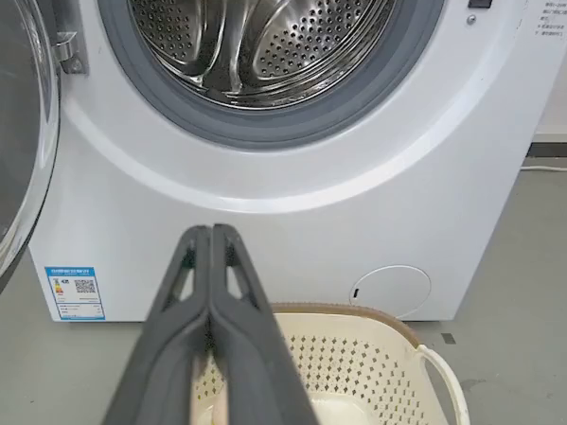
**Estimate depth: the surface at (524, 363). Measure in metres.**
0.714 metres.

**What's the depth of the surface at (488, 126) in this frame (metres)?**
0.531 metres.

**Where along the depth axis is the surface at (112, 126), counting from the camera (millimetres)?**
500 millimetres.

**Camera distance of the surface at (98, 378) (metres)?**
0.618 metres.

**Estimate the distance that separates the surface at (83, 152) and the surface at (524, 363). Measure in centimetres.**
67.8 centimetres.

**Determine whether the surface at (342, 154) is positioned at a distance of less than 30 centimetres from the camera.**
Nope.

